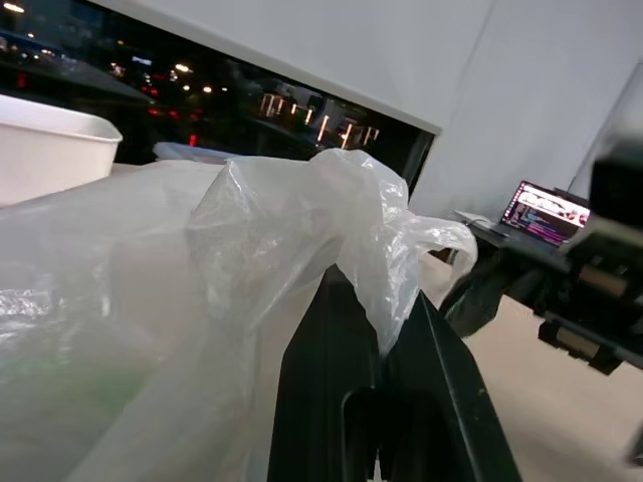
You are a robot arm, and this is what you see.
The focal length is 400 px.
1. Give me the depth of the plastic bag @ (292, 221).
9.5 centimetres
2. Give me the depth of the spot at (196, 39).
80.5 centimetres
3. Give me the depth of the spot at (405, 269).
7.0 centimetres
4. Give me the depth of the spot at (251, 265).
9.8 centimetres
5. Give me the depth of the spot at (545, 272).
17.6 centimetres
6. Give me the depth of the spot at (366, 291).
6.9 centimetres
